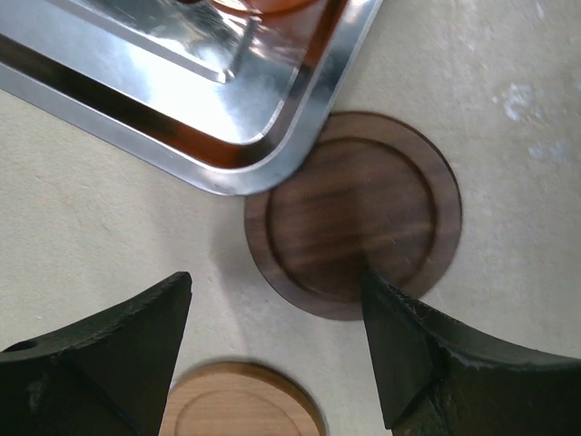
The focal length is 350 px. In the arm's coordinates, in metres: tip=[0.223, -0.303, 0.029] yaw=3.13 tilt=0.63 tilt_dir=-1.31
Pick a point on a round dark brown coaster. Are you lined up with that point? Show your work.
Round dark brown coaster: at (369, 202)
Going straight down, the gripper lands at: (280, 272)
Gap right in the image ~ 0.038 m
Gap up in the image ~ 0.032 m
Image right, in the arm's axes = (cos(yaw), sin(yaw)) = (cos(3.13), sin(3.13)) = (-1.000, 0.012)
Image up, in the arm's axes = (-sin(yaw), cos(yaw)) = (-0.012, -1.000)
Move = gap right * image right + gap up * image up = 0.038 * (-1.000, 0.012) + 0.032 * (-0.012, -1.000) = (-0.038, -0.032) m
Target = tip + move = (0.223, -0.303) + (-0.038, -0.032) = (0.185, -0.335) m
Length of the move = sqrt((-0.038)**2 + (-0.032)**2) = 0.050 m
Lined up (within 0.02 m)? 0.050 >= 0.02, so no
